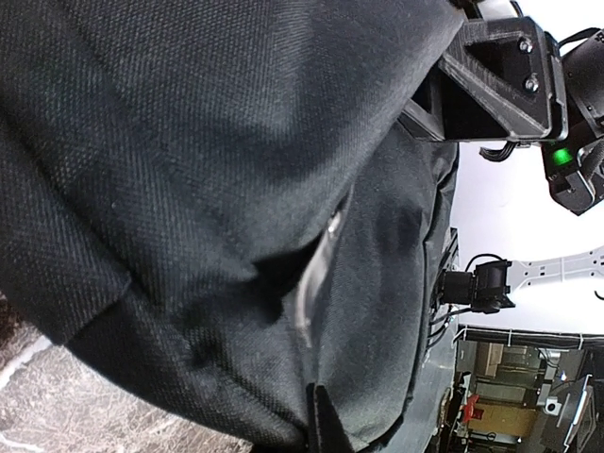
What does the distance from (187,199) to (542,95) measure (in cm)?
16.0

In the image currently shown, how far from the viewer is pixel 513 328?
67.3 cm

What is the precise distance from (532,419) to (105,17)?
228.01 inches

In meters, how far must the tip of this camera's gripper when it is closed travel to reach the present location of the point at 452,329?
0.777

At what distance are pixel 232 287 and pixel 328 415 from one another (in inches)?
1.84

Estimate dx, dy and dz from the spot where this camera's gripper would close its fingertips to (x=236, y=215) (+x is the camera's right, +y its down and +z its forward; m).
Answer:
(-0.020, -0.058, 0.003)

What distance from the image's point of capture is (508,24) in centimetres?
10.8

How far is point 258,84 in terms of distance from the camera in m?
0.093

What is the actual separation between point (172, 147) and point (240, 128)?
2.1 cm

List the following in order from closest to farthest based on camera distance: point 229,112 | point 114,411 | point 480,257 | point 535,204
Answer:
1. point 229,112
2. point 114,411
3. point 535,204
4. point 480,257

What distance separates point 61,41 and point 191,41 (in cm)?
3.7

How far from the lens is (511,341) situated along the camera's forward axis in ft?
2.232

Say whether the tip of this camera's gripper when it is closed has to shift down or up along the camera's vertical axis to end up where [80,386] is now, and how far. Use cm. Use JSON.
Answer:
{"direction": "down", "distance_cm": 2.1}

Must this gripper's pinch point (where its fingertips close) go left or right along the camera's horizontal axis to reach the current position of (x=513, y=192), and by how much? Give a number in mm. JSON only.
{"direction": "right", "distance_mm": 502}

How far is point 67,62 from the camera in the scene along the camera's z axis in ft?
0.207

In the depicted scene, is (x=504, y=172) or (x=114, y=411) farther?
(x=504, y=172)

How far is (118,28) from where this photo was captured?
66 mm

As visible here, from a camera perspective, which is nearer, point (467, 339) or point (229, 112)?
point (229, 112)

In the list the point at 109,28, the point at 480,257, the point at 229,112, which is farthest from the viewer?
the point at 480,257

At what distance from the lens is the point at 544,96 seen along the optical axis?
0.113m

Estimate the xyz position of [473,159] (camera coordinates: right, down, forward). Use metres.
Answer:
(0.405, -0.155, 0.644)

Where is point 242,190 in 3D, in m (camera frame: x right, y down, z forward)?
(-0.015, -0.011, 0.096)

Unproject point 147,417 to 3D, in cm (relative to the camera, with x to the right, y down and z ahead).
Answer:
(-7.9, 10.3, 14.3)

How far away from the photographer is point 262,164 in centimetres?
9.9

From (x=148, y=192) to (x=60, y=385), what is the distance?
4.36 inches

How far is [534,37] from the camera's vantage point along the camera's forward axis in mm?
107
